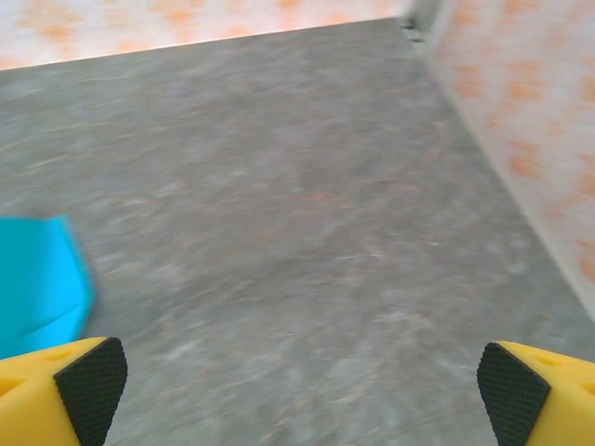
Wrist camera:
i need the depth for pixel (542, 425) 70mm.
Would you say pixel (7, 256) sits under 390mm away from the camera? Yes or no? Yes.
How far off is pixel (156, 137) from whoever took this picture? 389mm.
Say how far pixel (382, 188) is from pixel (156, 137). 246mm.
